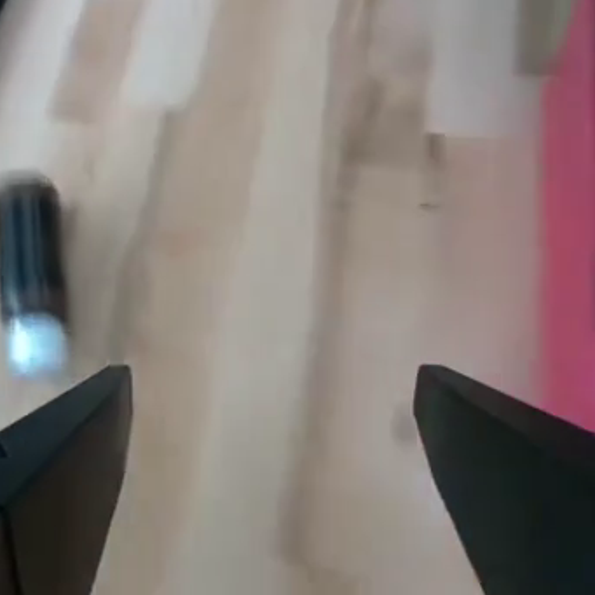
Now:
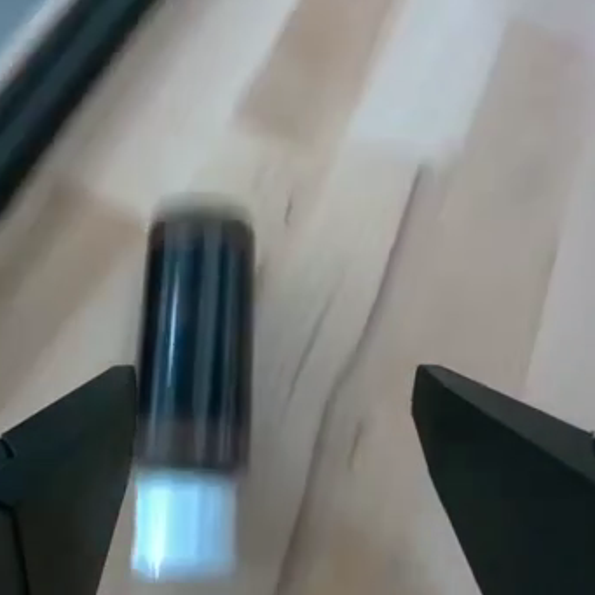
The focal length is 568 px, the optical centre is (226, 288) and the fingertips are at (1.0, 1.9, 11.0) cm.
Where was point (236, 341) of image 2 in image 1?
[48, 248]
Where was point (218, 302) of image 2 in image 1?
[33, 231]
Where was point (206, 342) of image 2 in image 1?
[29, 253]
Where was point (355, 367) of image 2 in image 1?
[141, 246]
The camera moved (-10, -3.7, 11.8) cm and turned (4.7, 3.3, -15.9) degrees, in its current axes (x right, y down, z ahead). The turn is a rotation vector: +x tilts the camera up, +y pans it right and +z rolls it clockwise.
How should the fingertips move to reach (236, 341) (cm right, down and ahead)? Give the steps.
Match in image 1: (48, 248)
Lens distortion: small
With the camera's turn undone = (48, 248) rotated by (-4.7, -3.3, 15.9) degrees = (25, 241)
Shift in x = 25 − 236 = -211 px
Pixels from centre = 25 − 226 = -201 px
Depth = (focal length × move right − pixels from centre × move ahead) / shift = (568 × (-10) − (-201) × 11.8) / (-211) = (-5680 − (-2371.8)) / (-211) = -3308.2 / (-211) = 15.7 cm
Right of the camera = (x − centre x) × depth / focal length = (236 − 226) × 15.7 / 568 = 0.3 cm
Down from the camera = (y − centre y) × depth / focal length = (341 − 288) × 15.7 / 568 = 1.5 cm
From the fingertips = (right, down, depth) − fingertips = (0.3, 1.5, 15.7) − (1.0, 1.9, 11.0) = (-0.7, -0.4, 4.7) cm
Between the fingers? no
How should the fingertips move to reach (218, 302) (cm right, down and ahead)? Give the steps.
Match in image 1: (33, 231)
Lens distortion: small
With the camera's turn undone = (33, 231) rotated by (-4.7, -3.3, 15.9) degrees = (15, 221)
Shift in x = 15 − 218 = -203 px
Pixels from centre = 15 − 226 = -211 px
Depth = (focal length × move right − pixels from centre × move ahead) / shift = (568 × (-10) − (-211) × 11.8) / (-203) = (-5680 − (-2489.8)) / (-203) = -3190.2 / (-203) = 15.7 cm
Right of the camera = (x − centre x) × depth / focal length = (218 − 226) × 15.7 / 568 = -0.2 cm
Down from the camera = (y − centre y) × depth / focal length = (302 − 288) × 15.7 / 568 = 0.4 cm
From the fingertips = (right, down, depth) − fingertips = (-0.2, 0.4, 15.7) − (1.0, 1.9, 11.0) = (-1.2, -1.5, 4.7) cm
Between the fingers? no
